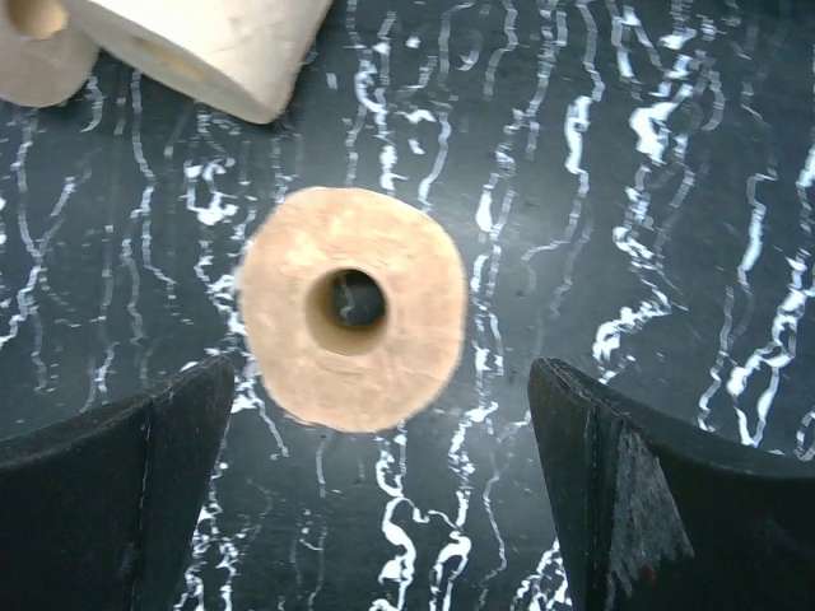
How distant is the tan paper towel roll located at (338,376) from the gripper fingertips (centimetres)? Number only.
=> 9.1
